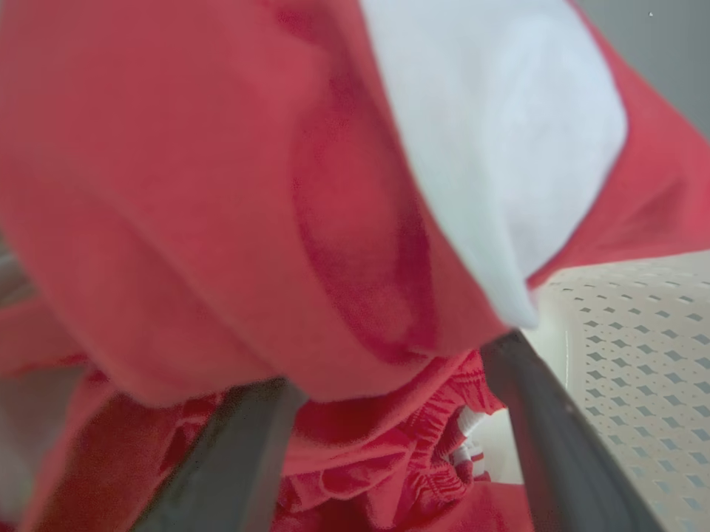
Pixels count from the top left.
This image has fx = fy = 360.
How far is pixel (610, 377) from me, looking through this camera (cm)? 19.5cm from the camera.
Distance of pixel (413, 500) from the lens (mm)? Maybe 145mm.
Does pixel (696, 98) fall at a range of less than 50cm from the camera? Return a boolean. True
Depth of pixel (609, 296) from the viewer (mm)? 191mm, roughly.
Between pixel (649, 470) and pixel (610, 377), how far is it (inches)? About 2.1in.
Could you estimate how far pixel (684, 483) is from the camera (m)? Roughly 0.152m from the viewpoint.
